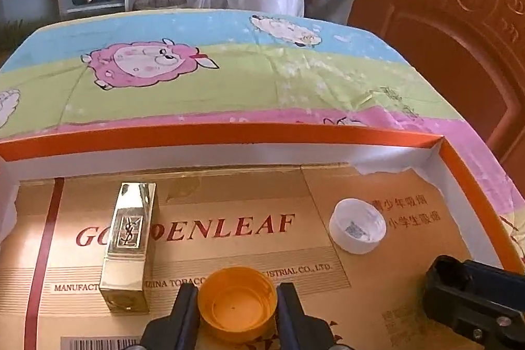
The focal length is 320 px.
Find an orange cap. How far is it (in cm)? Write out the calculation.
Position in the image: (237, 309)
Opposite edges: (236, 266), (236, 345)
Span in the image = 345 − 266 = 79 px
Physical span ≈ 3.2 cm
Depth = focal length × physical span ÷ span in the image = 320 × 3.2 ÷ 79 = 13.0 cm
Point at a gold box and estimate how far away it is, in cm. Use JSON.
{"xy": [130, 244], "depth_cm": 12.5}
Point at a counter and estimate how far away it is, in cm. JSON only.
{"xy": [293, 91], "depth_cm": 26.3}
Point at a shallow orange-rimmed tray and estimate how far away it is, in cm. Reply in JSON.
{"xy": [190, 133], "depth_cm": 16.5}
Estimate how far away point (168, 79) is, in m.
0.253
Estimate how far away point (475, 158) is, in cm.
25.6
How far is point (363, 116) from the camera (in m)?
0.255
